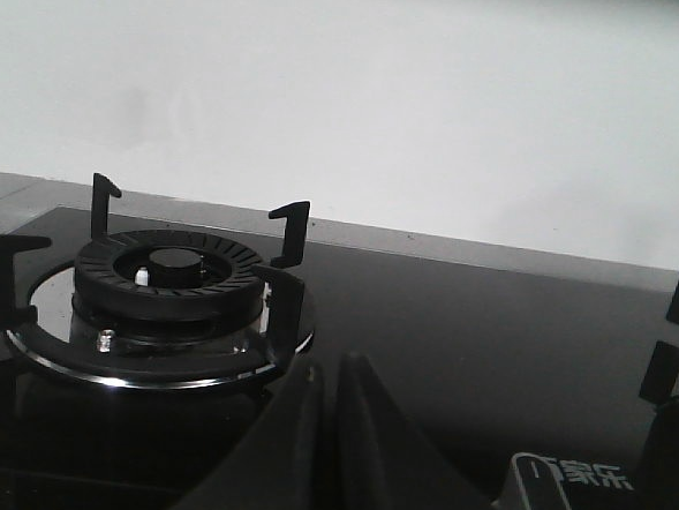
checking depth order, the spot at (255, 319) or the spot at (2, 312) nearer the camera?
the spot at (2, 312)
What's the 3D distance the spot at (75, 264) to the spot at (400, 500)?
about 11.3 inches
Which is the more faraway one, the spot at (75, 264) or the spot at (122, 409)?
the spot at (75, 264)
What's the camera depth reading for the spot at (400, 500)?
about 2.7 inches
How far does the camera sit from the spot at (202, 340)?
about 11.8 inches
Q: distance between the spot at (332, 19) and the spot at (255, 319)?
about 13.1 inches
